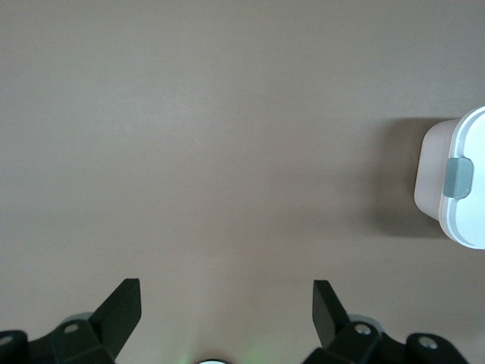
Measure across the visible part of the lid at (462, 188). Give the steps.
Real span: about 20.7 cm
Edge pixels: (462, 118), (462, 243)
Span in the image = 243 - 118 = 125 px
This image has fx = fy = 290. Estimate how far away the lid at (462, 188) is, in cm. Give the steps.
Distance from the camera = focal length * real span / span in the image = 290 * 20.7 / 125 = 48.0 cm
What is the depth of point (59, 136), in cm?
63.1
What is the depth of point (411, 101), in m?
0.60
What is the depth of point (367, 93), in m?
0.60
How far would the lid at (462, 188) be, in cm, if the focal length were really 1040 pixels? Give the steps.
Distance from the camera = focal length * real span / span in the image = 1040 * 20.7 / 125 = 172.2 cm
